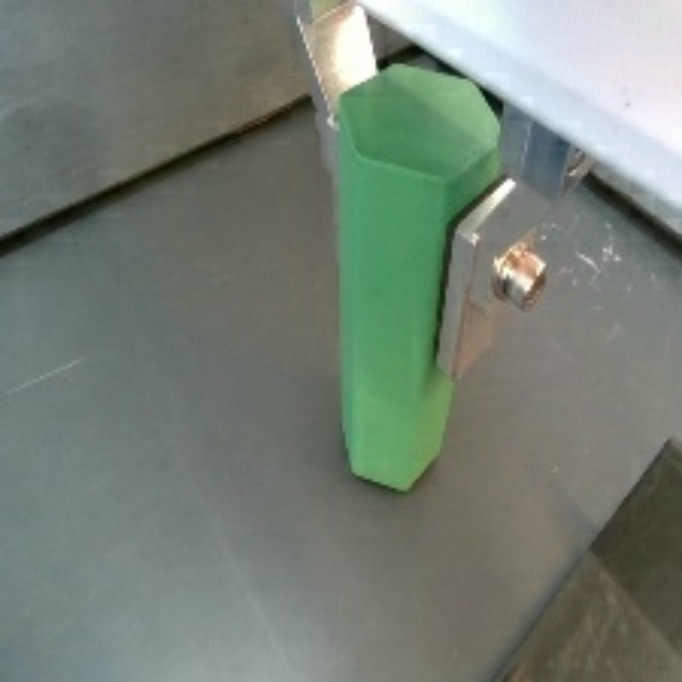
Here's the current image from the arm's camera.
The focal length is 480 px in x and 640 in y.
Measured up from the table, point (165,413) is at 0.0 cm.
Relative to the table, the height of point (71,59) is 4.3 cm.
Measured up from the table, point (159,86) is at 2.8 cm.
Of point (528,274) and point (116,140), point (116,140) is lower.
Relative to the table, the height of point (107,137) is 1.9 cm.
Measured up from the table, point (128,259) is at 0.0 cm.
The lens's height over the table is 16.6 cm.
